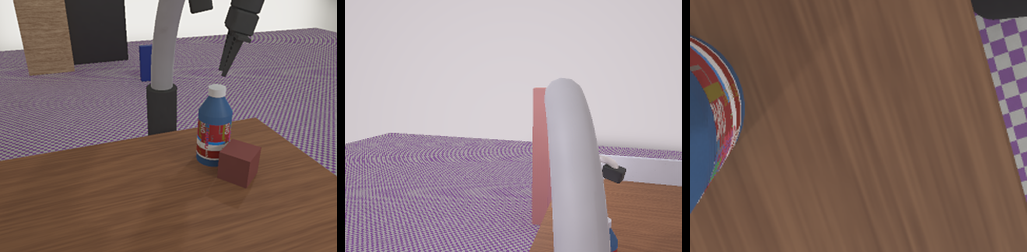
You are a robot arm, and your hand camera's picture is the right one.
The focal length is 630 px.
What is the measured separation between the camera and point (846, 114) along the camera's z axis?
0.258 metres

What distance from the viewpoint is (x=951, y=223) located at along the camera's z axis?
0.268 metres

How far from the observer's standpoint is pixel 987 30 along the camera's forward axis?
0.995m

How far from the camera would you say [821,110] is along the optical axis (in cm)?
25.7

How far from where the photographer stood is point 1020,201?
0.884 feet

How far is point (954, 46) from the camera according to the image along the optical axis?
0.848 feet

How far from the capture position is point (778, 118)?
0.840 feet

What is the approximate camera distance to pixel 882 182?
26.3 centimetres
